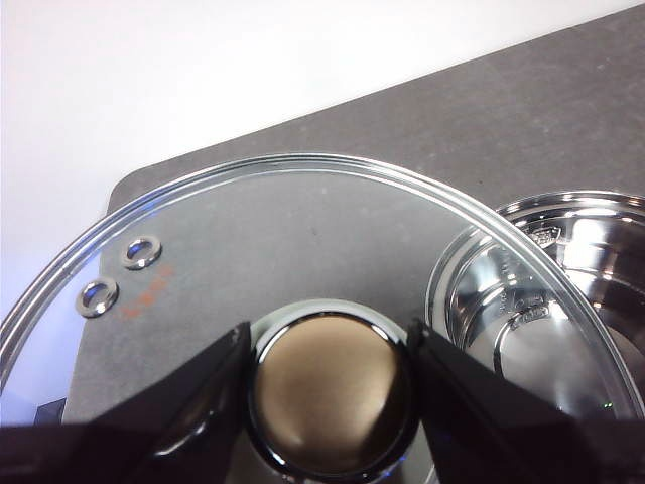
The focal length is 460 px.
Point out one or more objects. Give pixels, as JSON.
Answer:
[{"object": "glass lid", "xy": [303, 223]}]

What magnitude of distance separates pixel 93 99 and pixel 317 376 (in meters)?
0.799

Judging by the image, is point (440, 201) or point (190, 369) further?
point (440, 201)

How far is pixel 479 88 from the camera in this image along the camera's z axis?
0.782 metres

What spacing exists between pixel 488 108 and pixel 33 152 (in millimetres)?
772

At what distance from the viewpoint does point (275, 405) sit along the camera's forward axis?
0.354 ft

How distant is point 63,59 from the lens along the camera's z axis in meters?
0.699

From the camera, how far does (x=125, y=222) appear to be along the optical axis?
0.208m

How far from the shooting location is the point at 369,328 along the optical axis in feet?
0.380

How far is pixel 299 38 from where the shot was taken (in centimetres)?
75.9

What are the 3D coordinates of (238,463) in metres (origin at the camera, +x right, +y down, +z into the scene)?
(-0.023, 0.055, 0.114)

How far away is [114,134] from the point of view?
811 mm

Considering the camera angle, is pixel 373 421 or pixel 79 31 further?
pixel 79 31

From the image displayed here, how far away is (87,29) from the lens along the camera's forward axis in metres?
0.675

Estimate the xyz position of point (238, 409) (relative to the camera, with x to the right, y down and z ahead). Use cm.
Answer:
(-2.3, 4.2, 11.4)

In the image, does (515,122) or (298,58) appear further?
(298,58)

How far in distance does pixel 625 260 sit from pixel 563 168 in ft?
0.776

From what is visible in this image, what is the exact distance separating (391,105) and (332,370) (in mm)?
763
